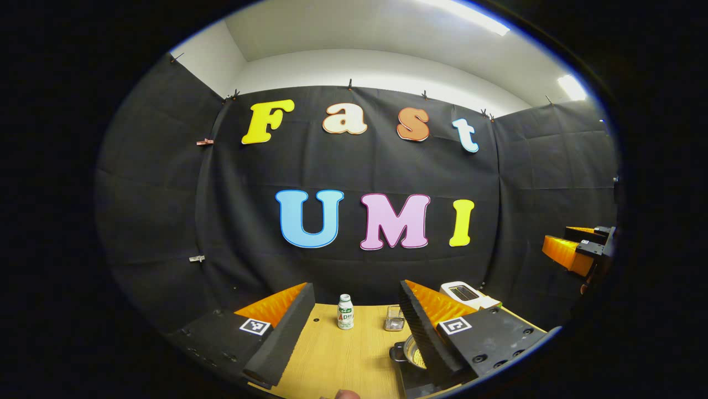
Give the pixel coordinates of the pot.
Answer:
(412, 351)

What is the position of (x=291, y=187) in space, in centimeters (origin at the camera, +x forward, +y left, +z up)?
(81.7, 29.9, 8.2)

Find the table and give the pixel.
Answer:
(343, 355)

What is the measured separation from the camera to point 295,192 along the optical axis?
813 mm

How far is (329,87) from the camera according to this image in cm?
88.1

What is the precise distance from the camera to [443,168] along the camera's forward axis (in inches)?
34.24

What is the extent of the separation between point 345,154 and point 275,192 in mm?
408

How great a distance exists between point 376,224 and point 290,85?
3.757ft

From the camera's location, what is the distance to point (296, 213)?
0.810 metres

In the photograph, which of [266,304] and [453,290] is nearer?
[266,304]

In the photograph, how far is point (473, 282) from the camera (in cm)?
84.6

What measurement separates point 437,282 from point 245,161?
128.5 centimetres

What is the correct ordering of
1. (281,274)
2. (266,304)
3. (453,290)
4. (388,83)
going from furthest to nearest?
(388,83)
(281,274)
(453,290)
(266,304)

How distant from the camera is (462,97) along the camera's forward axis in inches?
40.96

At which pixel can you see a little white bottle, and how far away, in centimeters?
(345, 312), 53.0 centimeters

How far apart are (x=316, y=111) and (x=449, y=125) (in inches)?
32.26

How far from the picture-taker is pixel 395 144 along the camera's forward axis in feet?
2.886

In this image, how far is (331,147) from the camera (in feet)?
2.782

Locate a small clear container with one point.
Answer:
(394,318)

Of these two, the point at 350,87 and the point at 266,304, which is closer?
the point at 266,304

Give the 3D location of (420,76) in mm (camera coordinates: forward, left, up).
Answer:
(1021, -553, 1170)
